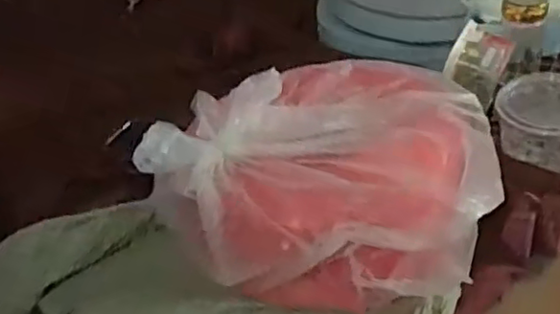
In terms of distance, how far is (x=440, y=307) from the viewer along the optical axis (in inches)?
21.36

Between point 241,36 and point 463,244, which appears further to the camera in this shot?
point 241,36

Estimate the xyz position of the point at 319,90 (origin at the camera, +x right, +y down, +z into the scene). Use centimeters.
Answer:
(4.1, -6.9, 66.3)

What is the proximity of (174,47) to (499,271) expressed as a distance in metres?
0.829

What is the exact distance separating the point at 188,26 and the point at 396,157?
813 millimetres

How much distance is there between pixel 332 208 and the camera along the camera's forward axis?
49.5 cm

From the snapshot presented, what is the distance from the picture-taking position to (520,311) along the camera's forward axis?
569 mm

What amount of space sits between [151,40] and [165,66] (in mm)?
54

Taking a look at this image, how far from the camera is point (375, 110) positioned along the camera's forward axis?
622mm

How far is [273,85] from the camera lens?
0.628 metres

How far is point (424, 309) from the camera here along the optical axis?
54.2 cm

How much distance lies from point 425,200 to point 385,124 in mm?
117

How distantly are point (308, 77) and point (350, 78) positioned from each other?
4.6cm

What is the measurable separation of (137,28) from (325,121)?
67.9cm

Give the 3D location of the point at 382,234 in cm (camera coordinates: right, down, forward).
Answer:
(8.1, 6.1, 50.3)

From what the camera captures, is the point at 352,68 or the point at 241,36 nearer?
the point at 352,68

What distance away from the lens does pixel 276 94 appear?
62.9 centimetres

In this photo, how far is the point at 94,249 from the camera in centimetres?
67.5

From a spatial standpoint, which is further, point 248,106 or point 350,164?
point 248,106

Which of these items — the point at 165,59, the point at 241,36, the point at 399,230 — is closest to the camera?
the point at 399,230

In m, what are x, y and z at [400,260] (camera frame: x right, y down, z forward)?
(0.099, 0.086, 0.522)

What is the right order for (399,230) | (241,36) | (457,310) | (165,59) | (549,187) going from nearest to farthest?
1. (399,230)
2. (457,310)
3. (549,187)
4. (241,36)
5. (165,59)

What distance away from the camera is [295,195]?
51.2 centimetres
